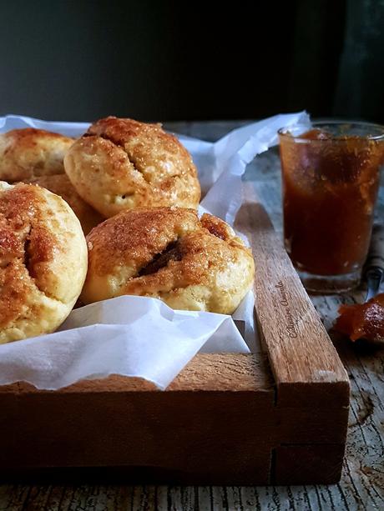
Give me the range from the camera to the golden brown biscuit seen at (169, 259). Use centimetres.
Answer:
From where the picture was taken, the golden brown biscuit seen at (169, 259) is about 45.1 cm away.
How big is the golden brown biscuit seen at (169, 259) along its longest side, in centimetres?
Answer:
The physical length of the golden brown biscuit seen at (169, 259) comes to roughly 8.7 cm.
